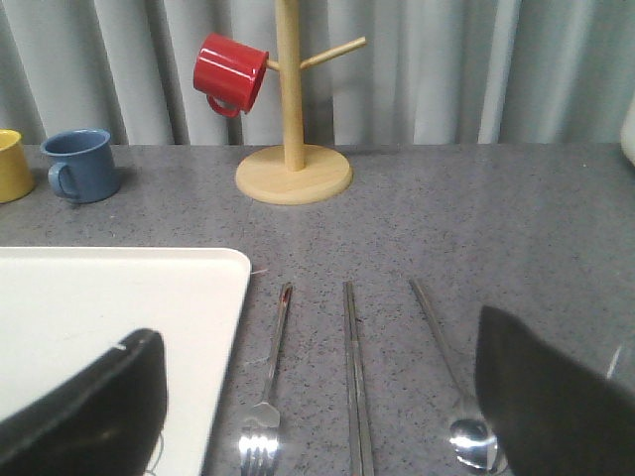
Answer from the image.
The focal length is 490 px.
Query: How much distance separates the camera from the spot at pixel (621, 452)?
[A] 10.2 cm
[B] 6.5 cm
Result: [B] 6.5 cm
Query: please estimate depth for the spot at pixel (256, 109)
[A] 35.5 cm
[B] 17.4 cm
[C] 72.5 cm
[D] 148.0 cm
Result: [C] 72.5 cm
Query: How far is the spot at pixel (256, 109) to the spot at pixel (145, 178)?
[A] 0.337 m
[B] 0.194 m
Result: [B] 0.194 m
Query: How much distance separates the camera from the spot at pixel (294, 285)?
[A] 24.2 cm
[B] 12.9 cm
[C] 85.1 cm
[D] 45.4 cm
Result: [D] 45.4 cm
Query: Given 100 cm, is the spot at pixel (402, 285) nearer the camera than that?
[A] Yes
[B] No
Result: [A] Yes
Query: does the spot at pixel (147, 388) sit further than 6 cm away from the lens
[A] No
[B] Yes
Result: [B] Yes
